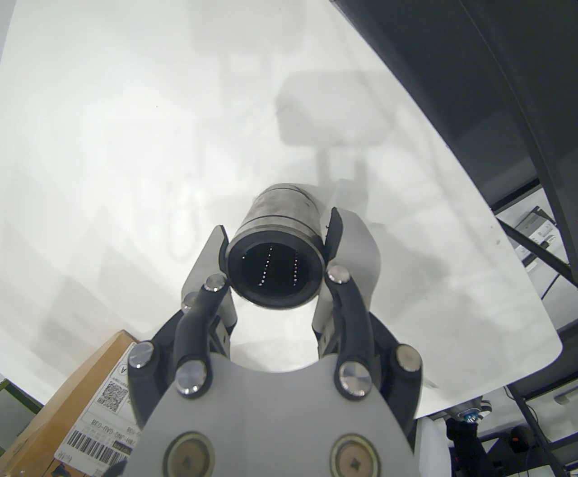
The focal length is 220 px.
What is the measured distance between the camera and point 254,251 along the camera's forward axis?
0.108m

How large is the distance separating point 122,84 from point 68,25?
55 millimetres

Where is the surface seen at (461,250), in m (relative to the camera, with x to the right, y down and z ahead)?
(0.143, 0.015, 0.156)

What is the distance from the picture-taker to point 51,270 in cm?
24.7

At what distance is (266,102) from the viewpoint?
5.21 inches

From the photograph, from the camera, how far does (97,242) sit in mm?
212

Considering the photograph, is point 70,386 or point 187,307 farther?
point 70,386

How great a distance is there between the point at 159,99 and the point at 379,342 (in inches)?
7.29

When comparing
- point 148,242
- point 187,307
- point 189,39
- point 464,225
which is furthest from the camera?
point 148,242

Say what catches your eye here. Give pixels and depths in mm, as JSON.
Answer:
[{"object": "metal cylinder", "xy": [281, 222], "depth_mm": 97}]

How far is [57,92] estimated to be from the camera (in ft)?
0.495

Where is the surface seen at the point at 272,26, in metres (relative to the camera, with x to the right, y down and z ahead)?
(-0.001, -0.114, 0.114)

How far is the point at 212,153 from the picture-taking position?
0.153 metres

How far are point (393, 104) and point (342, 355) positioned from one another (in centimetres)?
13.5

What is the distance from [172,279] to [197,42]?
0.642 feet

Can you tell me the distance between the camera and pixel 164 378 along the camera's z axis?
6.4 centimetres

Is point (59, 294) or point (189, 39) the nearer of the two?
point (189, 39)

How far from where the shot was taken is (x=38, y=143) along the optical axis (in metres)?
0.173
